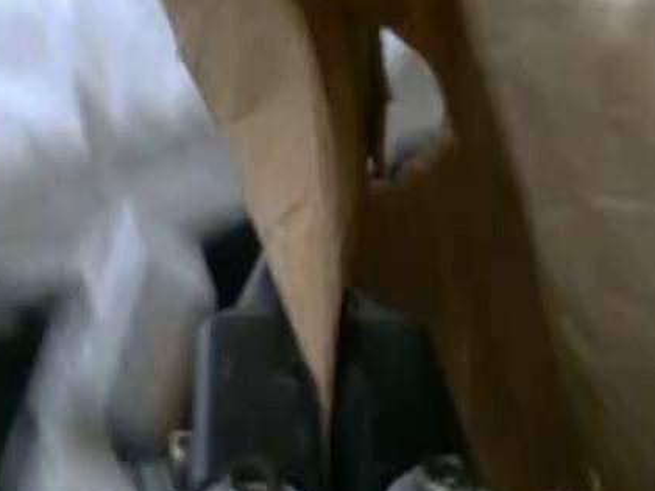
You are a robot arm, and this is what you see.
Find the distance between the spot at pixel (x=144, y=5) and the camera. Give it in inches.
~22.3 inches.

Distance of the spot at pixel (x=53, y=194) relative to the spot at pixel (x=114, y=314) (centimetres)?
~38.7 centimetres.

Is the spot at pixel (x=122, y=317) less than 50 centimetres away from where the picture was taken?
Yes.

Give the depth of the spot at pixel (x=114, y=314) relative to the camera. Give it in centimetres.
~19.5 centimetres.

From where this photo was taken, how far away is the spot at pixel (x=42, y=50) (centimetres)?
~53.1 centimetres.

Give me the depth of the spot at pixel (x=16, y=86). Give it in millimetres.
~523 millimetres.

